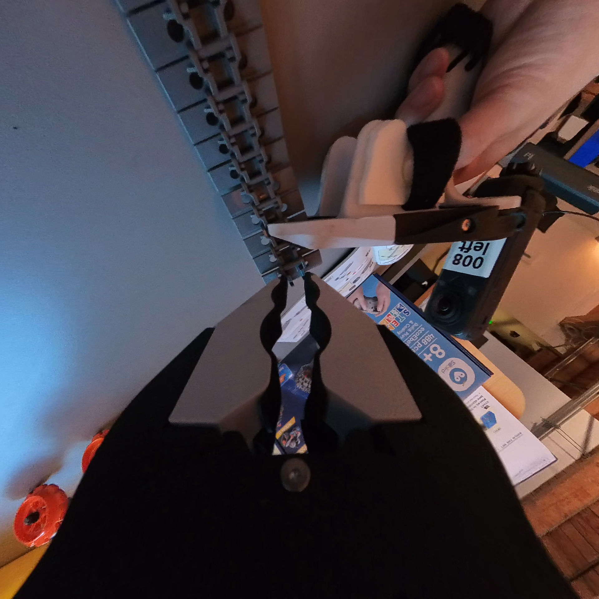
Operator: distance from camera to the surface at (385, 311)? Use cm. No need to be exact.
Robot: 41cm
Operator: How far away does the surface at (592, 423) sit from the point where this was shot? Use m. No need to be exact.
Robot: 3.29m
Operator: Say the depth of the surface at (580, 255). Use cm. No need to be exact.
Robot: 405cm
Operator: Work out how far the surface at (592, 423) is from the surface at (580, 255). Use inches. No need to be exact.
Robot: 100in
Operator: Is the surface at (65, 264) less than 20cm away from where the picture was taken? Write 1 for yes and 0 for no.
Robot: 1
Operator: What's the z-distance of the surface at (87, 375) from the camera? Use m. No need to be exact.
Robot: 0.16m
